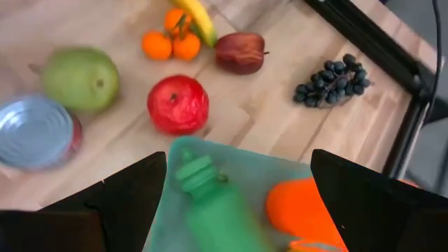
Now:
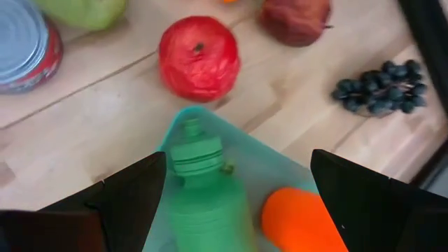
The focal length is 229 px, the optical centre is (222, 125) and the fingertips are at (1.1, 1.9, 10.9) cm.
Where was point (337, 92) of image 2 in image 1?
[297, 96]
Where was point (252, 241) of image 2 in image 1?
[259, 231]
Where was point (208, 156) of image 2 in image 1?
[203, 170]
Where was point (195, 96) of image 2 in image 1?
[182, 131]
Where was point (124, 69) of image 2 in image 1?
[129, 129]
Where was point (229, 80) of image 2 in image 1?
[202, 112]
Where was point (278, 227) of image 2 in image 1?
[280, 213]
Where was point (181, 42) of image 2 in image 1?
[161, 97]
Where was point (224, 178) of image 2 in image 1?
[222, 186]
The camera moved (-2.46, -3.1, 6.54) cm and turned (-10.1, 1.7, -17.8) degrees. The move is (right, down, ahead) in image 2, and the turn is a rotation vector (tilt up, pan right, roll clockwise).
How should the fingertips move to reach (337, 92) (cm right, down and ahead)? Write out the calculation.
Same point in image 1: (297, 96)
Lens distortion: small
Corrected for the turn = (297, 96) rotated by (10.1, -1.7, 17.8) degrees = (303, 79)
Disparity in x = 303 - 337 = -34 px
Pixels from centre = 303 - 222 = 81 px
Depth = (focal length * move right - pixels from centre * move ahead) / disparity = (229 * (-2.46) - 81 * 6.54) / (-34) = (-563.34 - 529.74) / (-34) = -1093.08 / (-34) = 32.1 cm
Right of the camera: about 16.3 cm
Down from the camera: about -4.7 cm
From the fingertips = (right, down, depth) - fingertips = (16.3, -4.7, 32.1) - (1.1, 1.9, 10.9) = (15.2, -6.6, 21.2) cm
Would the fingertips close on that exact spot? no
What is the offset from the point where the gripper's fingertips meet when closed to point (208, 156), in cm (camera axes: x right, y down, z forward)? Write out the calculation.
Same point in image 1: (203, 170)
Lens distortion: small
Corrected for the turn = (203, 170) rotated by (10.1, -1.7, 17.8) degrees = (190, 121)
Disparity in y = 121 - 156 = -35 px
Pixels from centre = 121 - 125 = -4 px
Depth = (focal length * move down - pixels from centre * move ahead) / disparity = (229 * (-3.1) - (-4) * 6.54) / (-35) = (-709.9 - (-26.16)) / (-35) = -683.74 / (-35) = 19.5 cm
Right of the camera = (x - centre x) * depth / focal length = (208 - 222) * 19.5 / 229 = -1.2 cm
Down from the camera = (y - centre y) * depth / focal length = (156 - 125) * 19.5 / 229 = 2.6 cm
From the fingertips = (right, down, depth) - fingertips = (-1.2, 2.6, 19.5) - (1.1, 1.9, 10.9) = (-2.3, 0.7, 8.6) cm
Would the fingertips close on that exact spot? no
